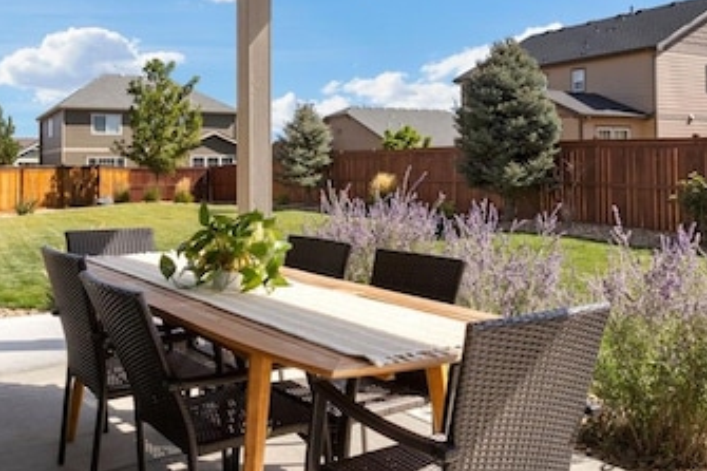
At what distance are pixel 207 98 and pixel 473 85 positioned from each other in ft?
66.5

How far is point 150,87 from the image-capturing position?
21.4 metres

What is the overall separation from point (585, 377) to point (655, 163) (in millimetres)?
9369

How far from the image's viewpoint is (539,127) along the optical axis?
12457 millimetres

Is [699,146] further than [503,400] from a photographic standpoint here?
Yes

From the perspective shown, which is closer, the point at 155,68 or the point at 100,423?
the point at 100,423

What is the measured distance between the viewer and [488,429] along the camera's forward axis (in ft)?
5.15

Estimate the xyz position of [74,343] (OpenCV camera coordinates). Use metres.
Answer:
(-1.08, 0.41, 2.70)

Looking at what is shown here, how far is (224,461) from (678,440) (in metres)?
1.72

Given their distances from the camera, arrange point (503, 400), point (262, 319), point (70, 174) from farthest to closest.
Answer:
point (70, 174), point (262, 319), point (503, 400)

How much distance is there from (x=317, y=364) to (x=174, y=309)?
79 cm

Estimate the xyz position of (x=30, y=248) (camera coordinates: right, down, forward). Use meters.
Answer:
(-4.59, 0.17, 9.79)

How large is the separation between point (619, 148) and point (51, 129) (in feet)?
81.7

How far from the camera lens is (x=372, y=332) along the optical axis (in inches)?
79.6

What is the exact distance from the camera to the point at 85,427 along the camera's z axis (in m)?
3.16

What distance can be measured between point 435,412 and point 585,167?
10013 millimetres

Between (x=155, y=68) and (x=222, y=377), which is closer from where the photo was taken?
(x=222, y=377)

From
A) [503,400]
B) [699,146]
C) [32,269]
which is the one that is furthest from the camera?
[699,146]

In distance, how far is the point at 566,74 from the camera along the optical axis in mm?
20970

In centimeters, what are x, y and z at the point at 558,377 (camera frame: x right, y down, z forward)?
(46, 32, 165)

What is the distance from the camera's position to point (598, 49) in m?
20.1

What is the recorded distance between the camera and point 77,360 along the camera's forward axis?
2700 millimetres

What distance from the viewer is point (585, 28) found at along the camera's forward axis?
21510 millimetres
